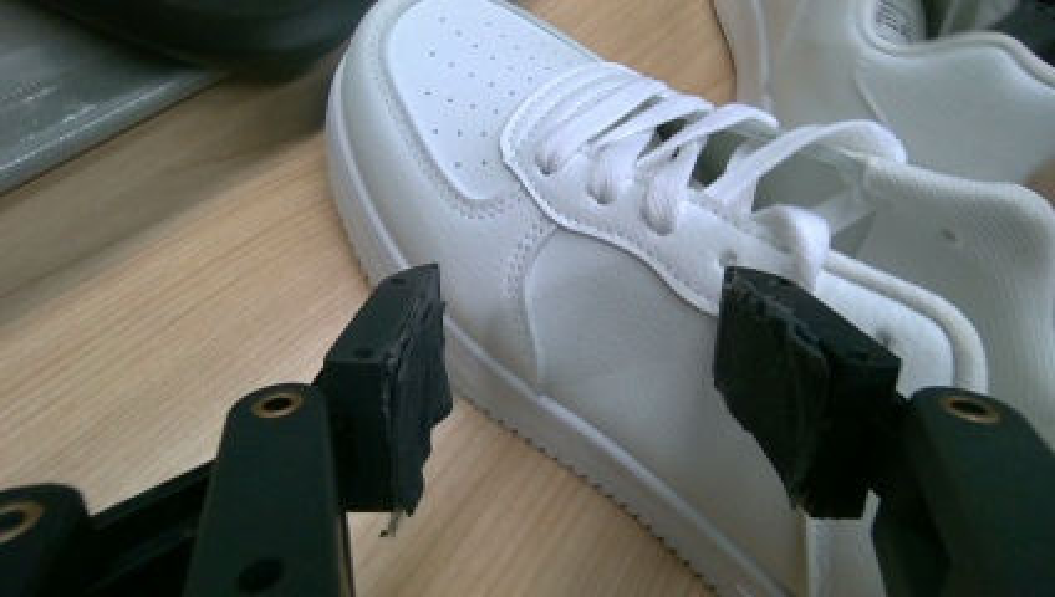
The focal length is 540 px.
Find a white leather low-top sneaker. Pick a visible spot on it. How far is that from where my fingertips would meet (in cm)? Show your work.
Where the fingertips would meet: at (575, 308), depth: about 11.2 cm
White leather low-top sneaker: at (533, 170), depth: about 13.6 cm
Forward = object depth - fingertip depth = 13.6 - 11.2 = 2.4 cm
Right of the fingertips: about -0.8 cm
Down from the fingertips: about -3.4 cm
Distance = sqrt(forward^2 + right^2 + down^2) = sqrt(2.4^2 + (-0.8)^2 + (-3.4)^2) = 4.2 cm
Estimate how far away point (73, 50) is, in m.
0.187
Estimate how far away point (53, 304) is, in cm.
15.5
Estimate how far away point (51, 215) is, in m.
0.166
